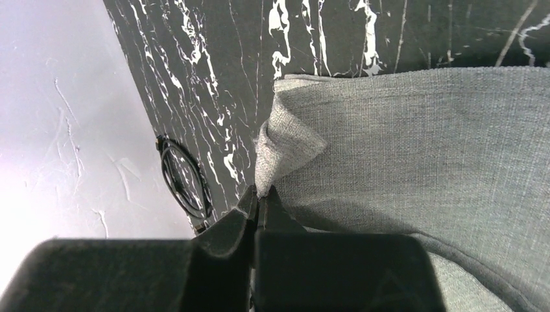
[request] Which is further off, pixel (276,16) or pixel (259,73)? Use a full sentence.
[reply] For pixel (276,16) versus pixel (259,73), the deeper object is pixel (259,73).
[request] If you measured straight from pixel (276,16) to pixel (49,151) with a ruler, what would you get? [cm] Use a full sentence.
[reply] distance from pixel (276,16) to pixel (49,151) is roughly 45.0 cm
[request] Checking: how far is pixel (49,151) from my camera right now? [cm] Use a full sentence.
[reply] The range from the camera to pixel (49,151) is 45.1 cm.
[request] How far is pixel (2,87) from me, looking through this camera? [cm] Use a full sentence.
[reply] The depth of pixel (2,87) is 40.9 cm.
